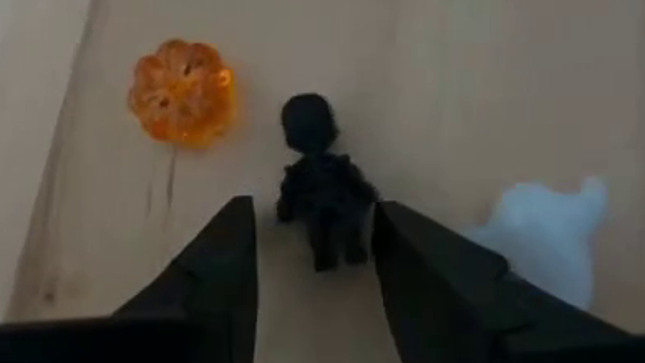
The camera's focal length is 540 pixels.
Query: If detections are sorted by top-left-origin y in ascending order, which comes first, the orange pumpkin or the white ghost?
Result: the orange pumpkin
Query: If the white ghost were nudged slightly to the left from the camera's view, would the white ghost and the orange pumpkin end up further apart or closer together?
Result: closer together
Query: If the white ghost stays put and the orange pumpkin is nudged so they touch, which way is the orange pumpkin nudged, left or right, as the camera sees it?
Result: right
